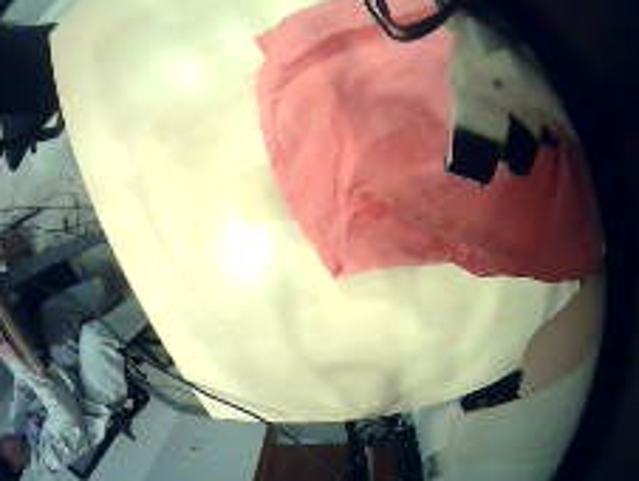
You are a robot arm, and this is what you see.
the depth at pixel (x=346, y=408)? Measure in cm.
about 27.5 cm

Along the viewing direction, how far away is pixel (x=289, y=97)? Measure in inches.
about 6.1 in

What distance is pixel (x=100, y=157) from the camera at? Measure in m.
about 0.147 m

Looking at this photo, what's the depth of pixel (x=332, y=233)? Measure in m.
about 0.178 m

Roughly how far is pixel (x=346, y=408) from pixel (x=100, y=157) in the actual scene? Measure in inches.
about 18.9 in

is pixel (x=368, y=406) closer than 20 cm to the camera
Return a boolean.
false

